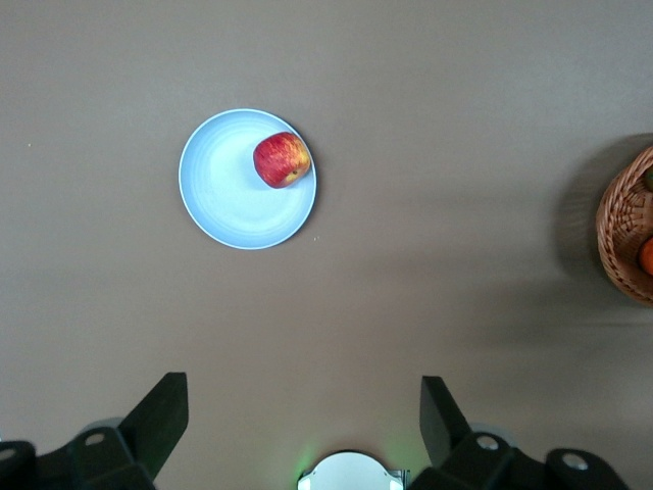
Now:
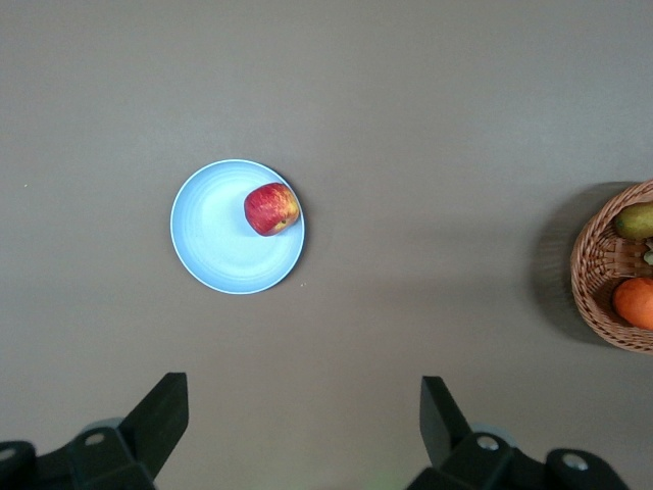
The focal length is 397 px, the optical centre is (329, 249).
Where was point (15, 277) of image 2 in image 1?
[28, 239]
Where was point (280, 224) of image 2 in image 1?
[291, 175]
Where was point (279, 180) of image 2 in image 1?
[288, 129]
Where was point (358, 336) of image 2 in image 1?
[373, 289]
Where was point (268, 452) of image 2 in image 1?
[287, 405]
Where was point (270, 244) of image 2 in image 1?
[282, 197]
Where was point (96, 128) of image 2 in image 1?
[96, 80]
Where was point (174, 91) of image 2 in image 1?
[175, 37]
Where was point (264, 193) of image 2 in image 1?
[274, 142]
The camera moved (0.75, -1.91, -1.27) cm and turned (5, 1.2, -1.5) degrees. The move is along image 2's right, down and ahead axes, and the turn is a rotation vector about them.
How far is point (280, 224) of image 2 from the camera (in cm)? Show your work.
Same point in image 1: (291, 175)
Lens distortion: small
Corrected for the turn = (291, 175) rotated by (-5, -1.2, 1.5) degrees = (285, 209)
Parallax in y = 209 - 224 = -15 px
Pixels from centre = 209 - 249 = -40 px
Depth = (focal length * move down - pixels from centre * move ahead) / parallax = (397 * (-1.91) - (-40) * (-1.27)) / (-15) = (-758.27 - 50.8) / (-15) = -809.07 / (-15) = 53.9 cm
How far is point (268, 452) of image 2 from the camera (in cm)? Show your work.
Same point in image 1: (287, 405)
Lens distortion: small
Corrected for the turn = (287, 405) rotated by (-5, -1.2, 1.5) degrees = (272, 446)
Parallax in y = 446 - 452 = -6 px, too small to triangulate
Estimated depth ≈ 66.0 cm
